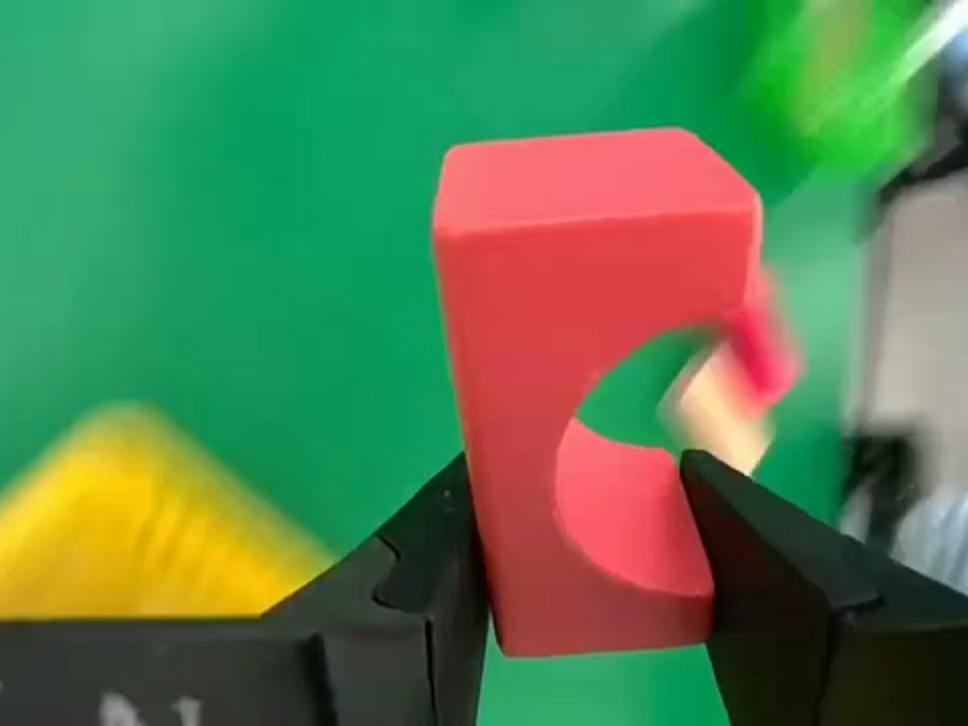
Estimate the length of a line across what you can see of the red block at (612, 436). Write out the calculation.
Real size ≈ 6.3 cm
Edges: (590, 136), (628, 647)
Size in the image = √((628 - 590)² + (647 - 136)²) = 512 px
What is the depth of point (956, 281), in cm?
215.3
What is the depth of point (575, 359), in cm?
6.3
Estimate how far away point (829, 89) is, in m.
0.399
